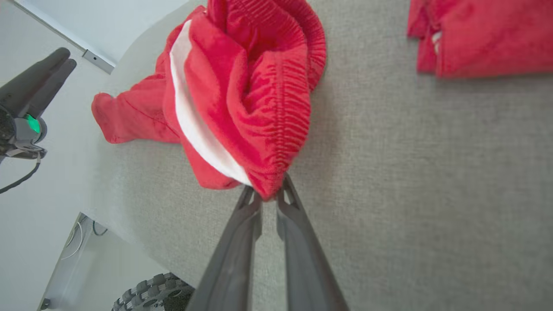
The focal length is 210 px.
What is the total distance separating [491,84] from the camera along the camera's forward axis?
94 mm

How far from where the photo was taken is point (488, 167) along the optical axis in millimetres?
86

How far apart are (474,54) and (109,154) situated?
0.40 metres

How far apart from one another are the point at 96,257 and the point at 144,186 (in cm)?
99.7

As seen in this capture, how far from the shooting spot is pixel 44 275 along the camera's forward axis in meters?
0.83

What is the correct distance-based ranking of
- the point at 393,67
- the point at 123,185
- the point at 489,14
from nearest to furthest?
the point at 489,14, the point at 393,67, the point at 123,185

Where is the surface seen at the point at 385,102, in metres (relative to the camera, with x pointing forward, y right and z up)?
(0.119, 0.062, 0.030)

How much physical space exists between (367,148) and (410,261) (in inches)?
2.21

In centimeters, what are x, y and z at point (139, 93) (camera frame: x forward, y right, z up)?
(23.5, -15.1, 6.8)

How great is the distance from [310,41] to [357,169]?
0.09 meters

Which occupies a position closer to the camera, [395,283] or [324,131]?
[395,283]

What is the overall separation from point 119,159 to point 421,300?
343mm

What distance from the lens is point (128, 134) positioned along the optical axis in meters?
0.27

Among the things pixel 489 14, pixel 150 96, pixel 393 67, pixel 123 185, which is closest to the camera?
pixel 489 14

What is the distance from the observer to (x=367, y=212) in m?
0.10

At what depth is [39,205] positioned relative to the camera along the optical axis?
0.82 m

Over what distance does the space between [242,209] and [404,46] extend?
130 millimetres

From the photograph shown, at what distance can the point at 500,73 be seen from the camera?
81mm

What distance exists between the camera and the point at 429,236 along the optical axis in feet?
0.29

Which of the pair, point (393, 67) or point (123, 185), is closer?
point (393, 67)

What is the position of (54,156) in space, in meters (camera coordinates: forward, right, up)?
(0.860, -0.933, -0.008)

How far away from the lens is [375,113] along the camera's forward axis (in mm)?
119

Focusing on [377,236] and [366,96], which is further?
[366,96]
